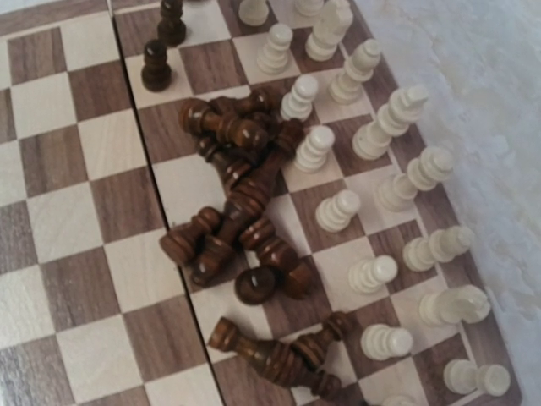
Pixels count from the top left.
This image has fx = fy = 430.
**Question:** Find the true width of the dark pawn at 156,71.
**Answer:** 1.1 centimeters.

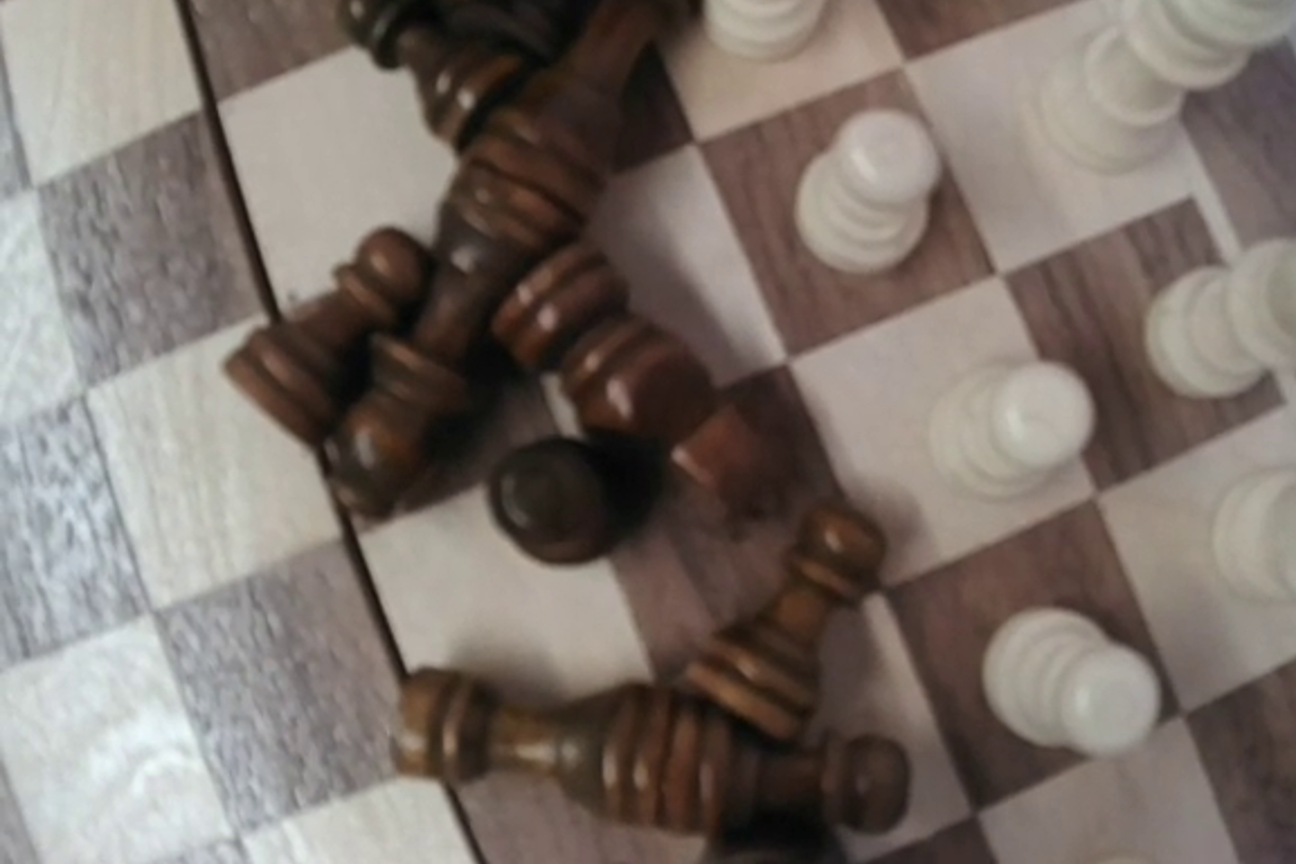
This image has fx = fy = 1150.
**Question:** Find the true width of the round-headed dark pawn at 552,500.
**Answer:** 1.2 centimeters.

